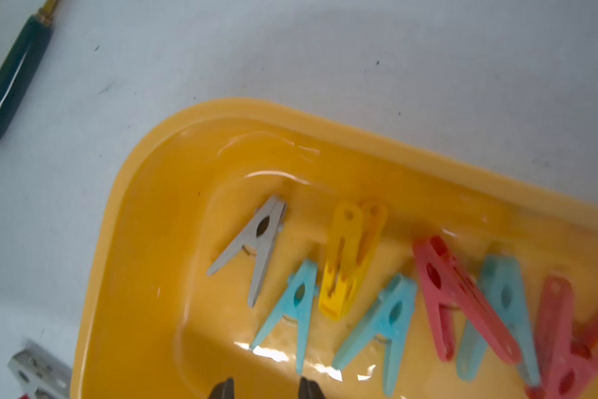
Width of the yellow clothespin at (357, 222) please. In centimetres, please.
2.1
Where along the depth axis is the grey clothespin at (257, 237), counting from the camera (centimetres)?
15.5
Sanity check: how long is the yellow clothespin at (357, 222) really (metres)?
0.055
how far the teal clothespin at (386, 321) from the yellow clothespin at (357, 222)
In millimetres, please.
48
